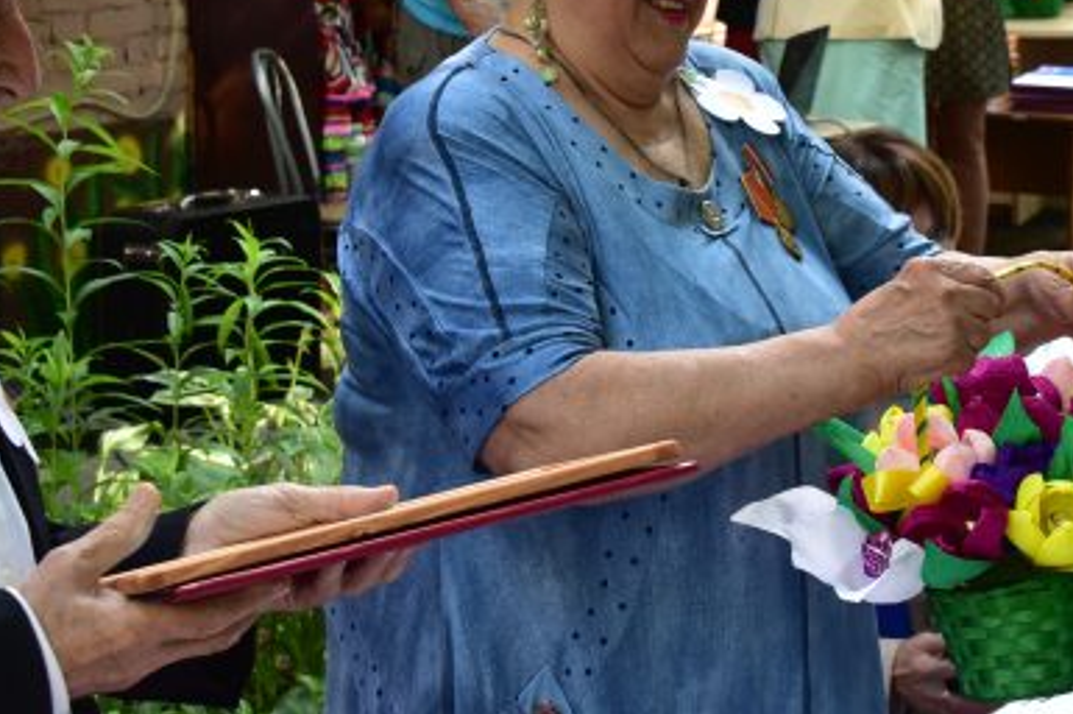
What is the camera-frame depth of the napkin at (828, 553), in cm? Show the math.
Edge pixels: (756, 502), (917, 597)
Actual span parallel to the image plane ≈ 18.9 cm
Span in the image = √((917 - 756)² + (597 - 502)²) = 187 px
Focal length ≈ 2410 px
Depth = focal length × actual span / span in the image = 2410 × 18.9 / 187 = 243.6 cm
